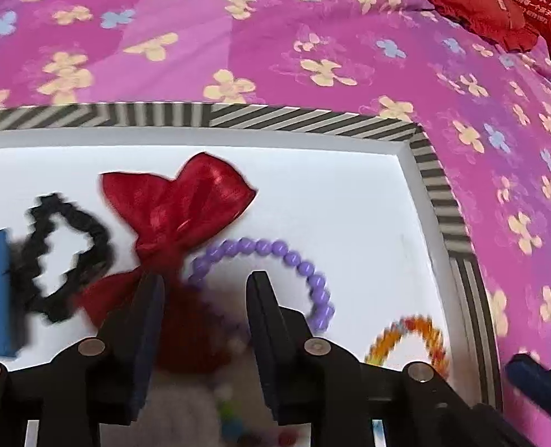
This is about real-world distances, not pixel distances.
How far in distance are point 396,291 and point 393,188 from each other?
2.96 inches

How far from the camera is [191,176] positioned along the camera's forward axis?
17.1 cm

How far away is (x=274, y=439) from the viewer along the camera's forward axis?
146 millimetres

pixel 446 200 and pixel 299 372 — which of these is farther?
pixel 446 200

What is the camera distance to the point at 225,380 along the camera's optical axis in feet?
0.501

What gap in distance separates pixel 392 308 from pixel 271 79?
0.196 meters

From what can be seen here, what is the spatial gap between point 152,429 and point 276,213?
0.136 m

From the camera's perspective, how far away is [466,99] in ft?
1.108

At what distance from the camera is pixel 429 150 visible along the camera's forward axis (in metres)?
0.219

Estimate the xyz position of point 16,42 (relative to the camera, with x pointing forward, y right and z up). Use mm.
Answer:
(231, -243, 175)

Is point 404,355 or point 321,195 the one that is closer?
point 404,355

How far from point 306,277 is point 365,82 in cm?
20.3

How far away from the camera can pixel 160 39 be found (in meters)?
0.241

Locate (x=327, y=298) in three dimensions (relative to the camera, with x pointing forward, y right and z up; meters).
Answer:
(0.187, 0.029, -0.041)

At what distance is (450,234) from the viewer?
202 mm

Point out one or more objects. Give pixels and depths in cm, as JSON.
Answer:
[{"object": "bed", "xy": [262, 39], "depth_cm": 27.8}, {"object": "white tray", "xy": [348, 186], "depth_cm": 22.8}]

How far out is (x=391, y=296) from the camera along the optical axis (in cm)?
19.9

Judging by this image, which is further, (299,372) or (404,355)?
(404,355)
